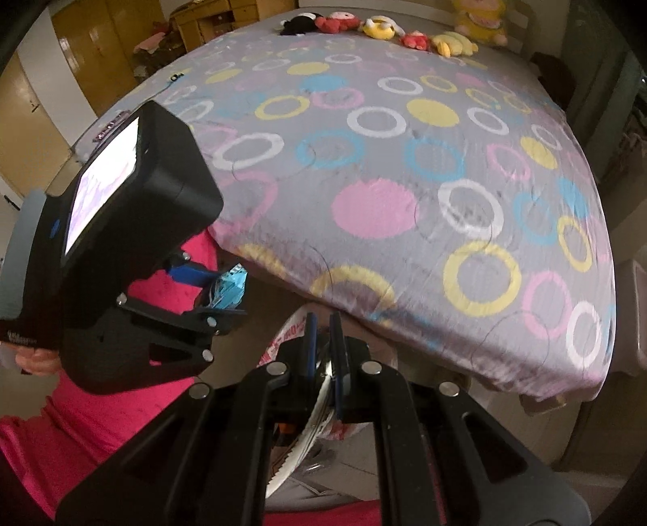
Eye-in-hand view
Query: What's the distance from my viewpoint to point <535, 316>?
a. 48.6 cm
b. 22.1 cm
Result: b
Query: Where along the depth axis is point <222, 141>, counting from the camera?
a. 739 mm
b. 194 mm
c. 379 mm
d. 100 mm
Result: c
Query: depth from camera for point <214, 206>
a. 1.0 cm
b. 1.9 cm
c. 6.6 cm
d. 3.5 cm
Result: c
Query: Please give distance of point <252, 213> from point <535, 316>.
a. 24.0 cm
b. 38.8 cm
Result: b
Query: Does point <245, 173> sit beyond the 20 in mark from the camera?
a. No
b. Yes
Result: a
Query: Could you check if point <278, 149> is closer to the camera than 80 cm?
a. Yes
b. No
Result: a
